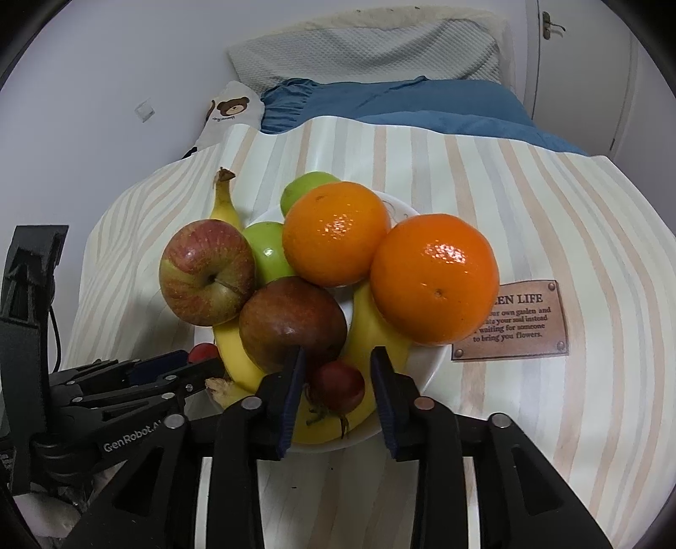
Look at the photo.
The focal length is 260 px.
Of the spot at pixel (216, 300) and the spot at pixel (438, 85), which lies nearer to the camera?
A) the spot at pixel (216, 300)
B) the spot at pixel (438, 85)
A
depth from camera for the spot at pixel (125, 195)
A) 1.178 m
B) 0.605 m
C) 0.159 m
D) 0.310 m
D
Say which is more distant from the camera: the spot at pixel (173, 400) or the spot at pixel (448, 358).
A) the spot at pixel (173, 400)
B) the spot at pixel (448, 358)
B
Does the spot at pixel (414, 374) lie farther from the camera than the spot at pixel (400, 243)?
A) No
B) Yes
B
Quick check: how far is the spot at pixel (414, 374) from the spot at pixel (438, 85)?
A) 2.673 m
B) 10.923 m
C) 1.322 m
D) 5.404 m
C
Say how far the spot at pixel (216, 300) is from the spot at pixel (448, 358).
A) 0.190 m
B) 0.133 m
C) 0.273 m
D) 0.393 m
B
